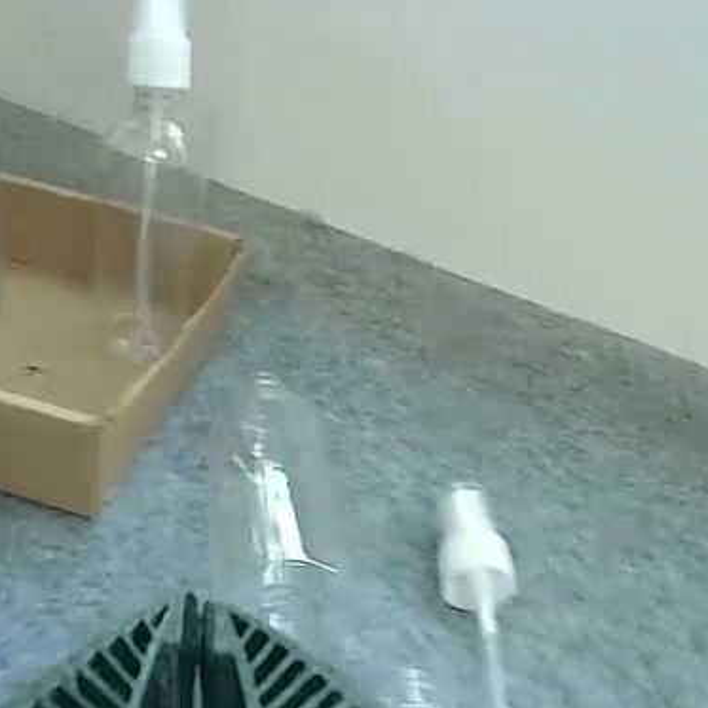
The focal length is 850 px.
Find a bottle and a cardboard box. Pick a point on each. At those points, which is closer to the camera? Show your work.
Bottle: pixel (152, 196), depth: about 31.5 cm
Cardboard box: pixel (14, 403), depth: about 26.0 cm
Depths: 26.0 < 31.5
Closer to the camera: cardboard box
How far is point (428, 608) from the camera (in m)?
0.275
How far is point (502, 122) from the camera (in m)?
0.418
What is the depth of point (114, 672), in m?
0.108
